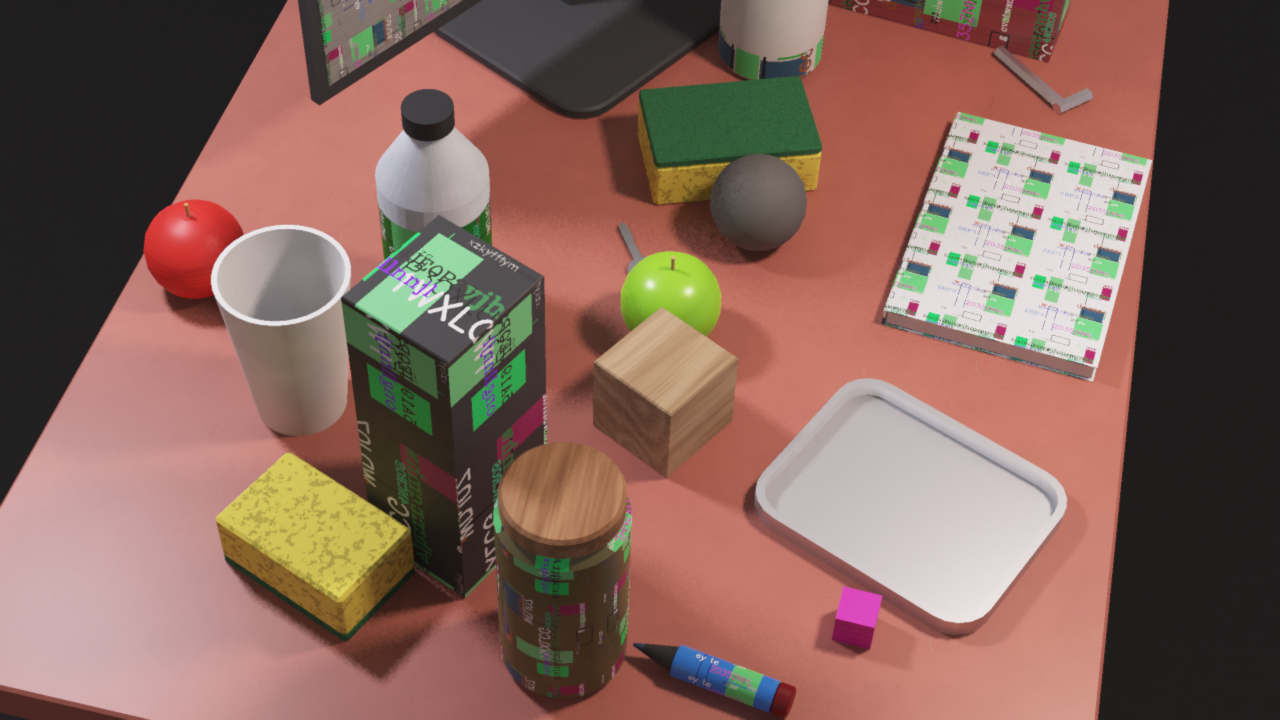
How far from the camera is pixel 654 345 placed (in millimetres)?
1138

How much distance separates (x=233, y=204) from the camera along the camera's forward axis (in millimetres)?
1288

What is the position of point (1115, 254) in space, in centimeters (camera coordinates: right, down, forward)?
(30.6, -6.8, 126.0)

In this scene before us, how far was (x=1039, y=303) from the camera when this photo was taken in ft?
4.035

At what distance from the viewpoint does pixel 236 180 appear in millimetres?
1303

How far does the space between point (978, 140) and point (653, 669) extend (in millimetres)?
468

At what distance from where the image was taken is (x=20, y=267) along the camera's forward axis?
2.461 m

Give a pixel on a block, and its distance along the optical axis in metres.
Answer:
[664,391], 1.116 metres

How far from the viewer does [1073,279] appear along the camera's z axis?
1244 millimetres

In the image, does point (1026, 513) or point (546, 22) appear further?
point (546, 22)

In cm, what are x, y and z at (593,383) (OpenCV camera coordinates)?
(-2.7, 1.4, 114.4)

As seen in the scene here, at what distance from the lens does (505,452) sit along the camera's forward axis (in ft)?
3.414

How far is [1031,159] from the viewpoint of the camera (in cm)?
131.6

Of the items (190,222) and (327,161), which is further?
(327,161)

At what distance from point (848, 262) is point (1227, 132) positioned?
5.206 ft

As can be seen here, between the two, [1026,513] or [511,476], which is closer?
[511,476]

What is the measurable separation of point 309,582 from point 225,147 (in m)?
0.395

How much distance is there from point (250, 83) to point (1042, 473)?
611mm

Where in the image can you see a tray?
(911, 505)
